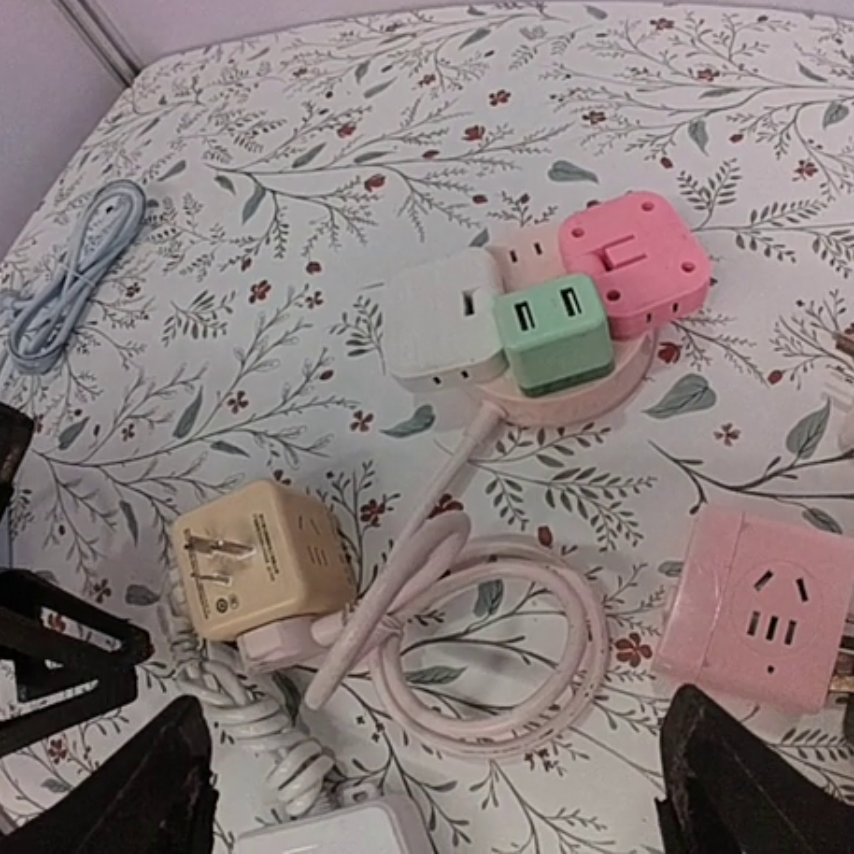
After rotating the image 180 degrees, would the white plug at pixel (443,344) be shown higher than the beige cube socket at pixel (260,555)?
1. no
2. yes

1. no

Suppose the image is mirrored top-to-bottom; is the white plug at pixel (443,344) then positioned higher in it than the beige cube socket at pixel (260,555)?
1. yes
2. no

2. no

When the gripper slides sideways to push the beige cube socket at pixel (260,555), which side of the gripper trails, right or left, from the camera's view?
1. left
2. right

2. right

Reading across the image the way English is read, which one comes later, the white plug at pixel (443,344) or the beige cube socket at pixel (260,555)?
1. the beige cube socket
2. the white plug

2. the white plug

